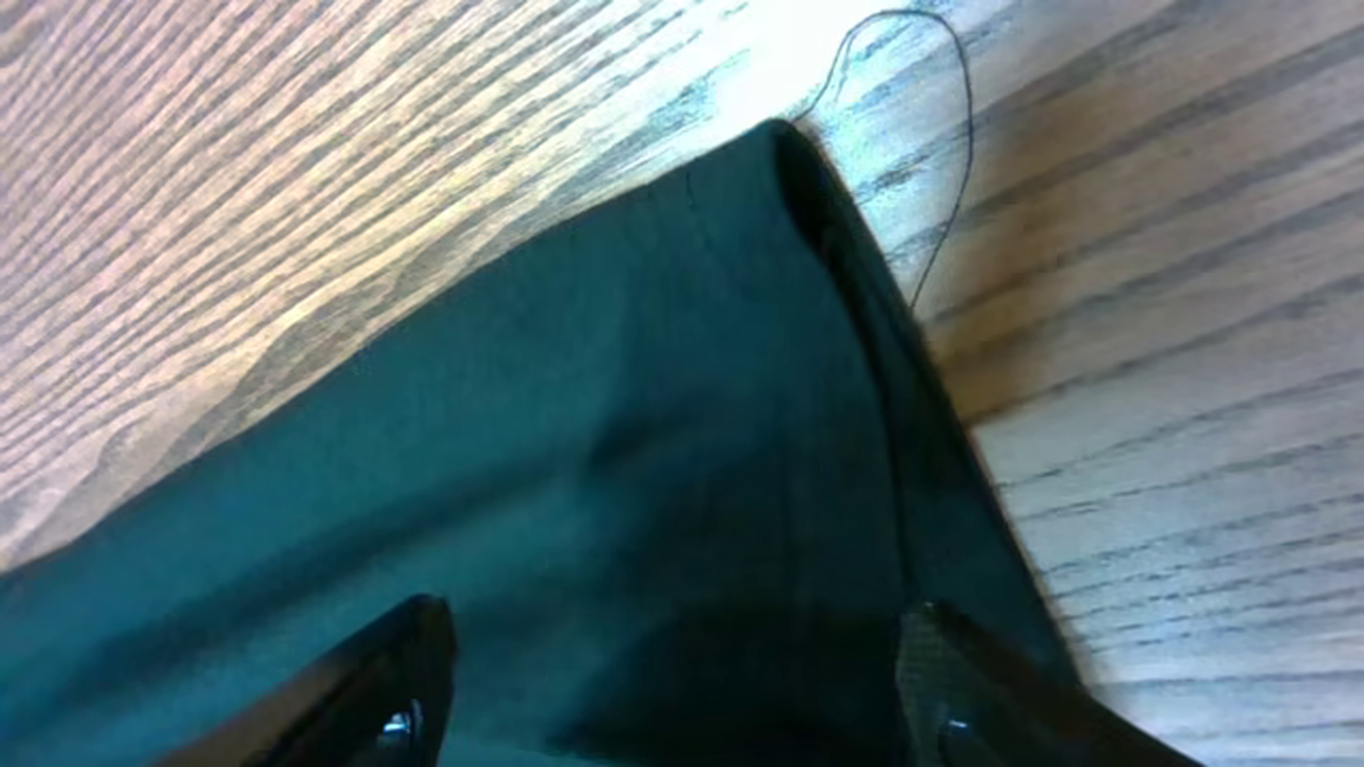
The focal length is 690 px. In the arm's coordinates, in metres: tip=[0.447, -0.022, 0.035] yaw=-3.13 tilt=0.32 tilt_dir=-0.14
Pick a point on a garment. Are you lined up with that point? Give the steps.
Garment: at (636, 450)
Spot straight below the gripper: (739, 498)
Gap right in the image ≈ -0.021 m
Gap up in the image ≈ 0.006 m
Image right, in the arm's axes = (cos(yaw), sin(yaw)) = (cos(-3.13), sin(-3.13)) = (-1.000, -0.012)
Image up, in the arm's axes = (-sin(yaw), cos(yaw)) = (0.012, -1.000)
Move = gap right · image right + gap up · image up = -0.021 · (-1.000, -0.012) + 0.006 · (0.012, -1.000) = (0.021, -0.006) m
New position = tip + move = (0.447, -0.022) + (0.021, -0.006) = (0.468, -0.028) m
Distance to move = √(0.021² + (-0.006)²) = 0.022 m
Lined up (within 0.02 m)? 0.022 ≥ 0.02, so no
